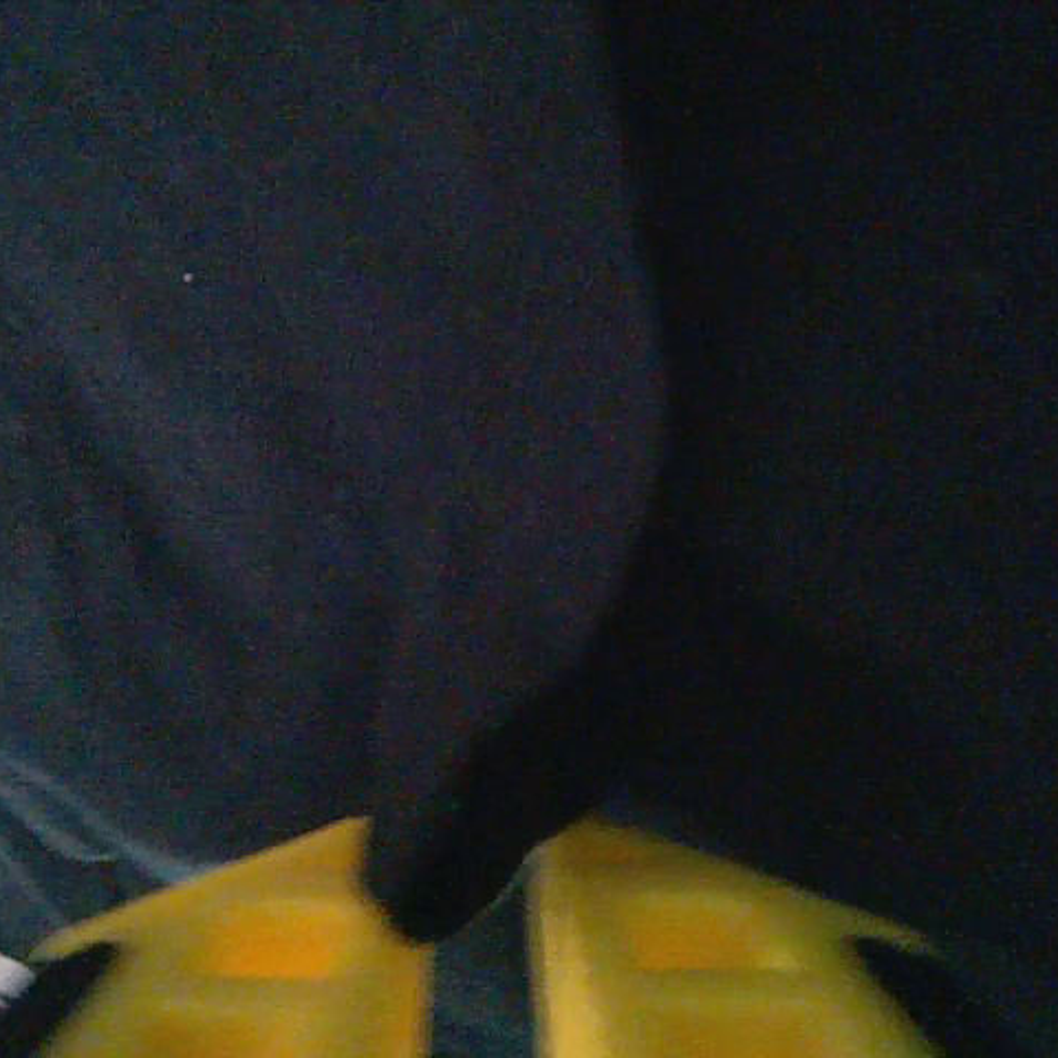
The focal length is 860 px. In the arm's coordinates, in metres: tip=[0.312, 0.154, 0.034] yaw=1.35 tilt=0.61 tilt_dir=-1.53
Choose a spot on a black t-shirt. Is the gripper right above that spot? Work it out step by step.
Black t-shirt: at (203, 439)
Going straight down, the gripper lands at: (508, 811)
Error right in the picture ≈ -0.070 m
Error up in the picture ≈ 0.016 m
Picture right, in the arm's axes = (cos(yaw), sin(yaw)) = (cos(1.35), sin(1.35)) = (0.219, 0.976)
Picture up, in the arm's axes = (-sin(yaw), cos(yaw)) = (-0.976, 0.219)
Move = error right × picture right + error up × picture up = -0.070 × (0.219, 0.976) + 0.016 × (-0.976, 0.219) = (-0.031, -0.065) m
New position = tip + move = (0.312, 0.154) + (-0.031, -0.065) = (0.281, 0.089) m
Length of the move = √((-0.031)² + (-0.065)²) = 0.072 m
Lined up (within 0.02 m)? 0.072 ≥ 0.02, so no
